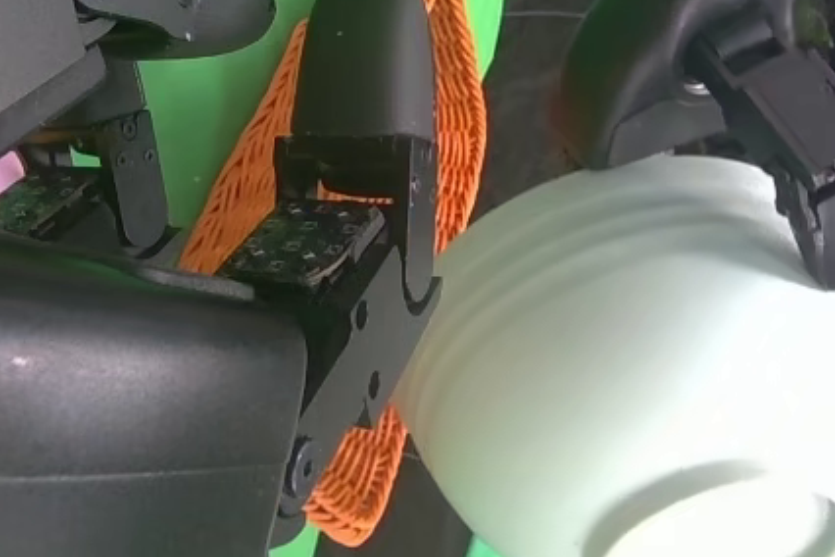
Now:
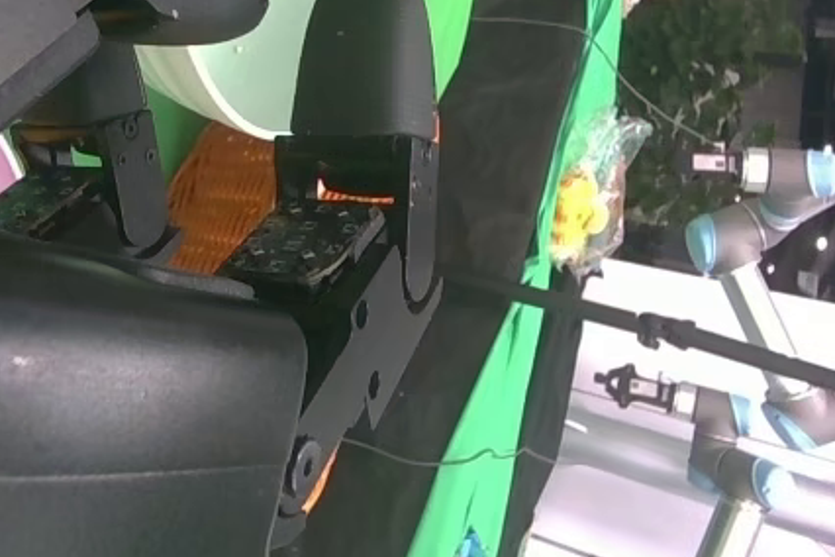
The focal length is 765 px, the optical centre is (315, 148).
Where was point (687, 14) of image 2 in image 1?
hidden
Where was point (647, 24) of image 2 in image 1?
hidden
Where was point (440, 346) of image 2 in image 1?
hidden
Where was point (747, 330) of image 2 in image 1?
hidden
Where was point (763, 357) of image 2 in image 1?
hidden
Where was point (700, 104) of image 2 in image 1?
hidden
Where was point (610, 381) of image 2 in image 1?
hidden
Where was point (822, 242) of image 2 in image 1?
out of view
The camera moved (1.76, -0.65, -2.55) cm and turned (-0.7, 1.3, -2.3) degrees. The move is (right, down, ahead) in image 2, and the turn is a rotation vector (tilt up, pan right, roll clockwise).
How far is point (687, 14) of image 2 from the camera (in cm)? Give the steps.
Same point in image 1: hidden, so can't triangulate
Estimated depth ~ 396.8 cm
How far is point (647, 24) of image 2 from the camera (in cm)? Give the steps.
Same point in image 1: hidden, so can't triangulate
Estimated depth ~ 407.2 cm
